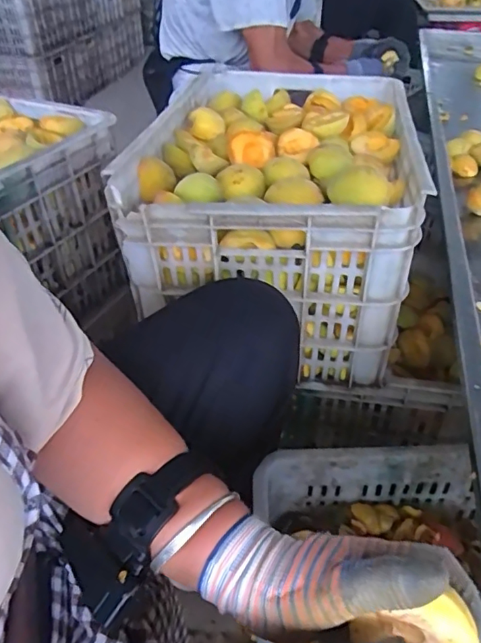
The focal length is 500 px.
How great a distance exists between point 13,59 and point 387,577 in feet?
7.772

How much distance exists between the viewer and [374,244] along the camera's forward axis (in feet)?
1.749

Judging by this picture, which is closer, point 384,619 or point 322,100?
point 384,619

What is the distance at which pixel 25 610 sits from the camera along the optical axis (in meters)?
0.308

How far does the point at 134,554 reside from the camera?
0.328 m

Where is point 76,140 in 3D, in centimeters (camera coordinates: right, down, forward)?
(-21.6, -24.0, 68.5)

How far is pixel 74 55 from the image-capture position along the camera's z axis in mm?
2358

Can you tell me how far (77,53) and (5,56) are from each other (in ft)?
1.345

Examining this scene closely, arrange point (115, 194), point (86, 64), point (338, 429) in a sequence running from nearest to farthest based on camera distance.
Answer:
point (115, 194)
point (338, 429)
point (86, 64)

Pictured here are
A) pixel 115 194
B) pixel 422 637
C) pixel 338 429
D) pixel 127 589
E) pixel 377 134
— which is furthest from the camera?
pixel 338 429

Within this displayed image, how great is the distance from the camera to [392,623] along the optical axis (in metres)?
0.276

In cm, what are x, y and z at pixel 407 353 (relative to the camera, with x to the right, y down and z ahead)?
(27.7, 5.3, 81.8)

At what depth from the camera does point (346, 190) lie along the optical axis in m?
0.578

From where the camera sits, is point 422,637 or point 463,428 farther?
point 463,428

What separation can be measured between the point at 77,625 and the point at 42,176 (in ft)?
1.672

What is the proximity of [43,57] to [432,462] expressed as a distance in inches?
87.21

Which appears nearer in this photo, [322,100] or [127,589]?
[127,589]

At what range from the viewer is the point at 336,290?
58.8 cm

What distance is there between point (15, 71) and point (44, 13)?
254mm

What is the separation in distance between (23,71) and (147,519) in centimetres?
226.6

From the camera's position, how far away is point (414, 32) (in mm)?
1811

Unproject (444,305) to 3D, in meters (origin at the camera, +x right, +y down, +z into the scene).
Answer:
(0.374, -0.029, 0.900)

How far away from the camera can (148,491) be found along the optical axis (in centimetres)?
32.5
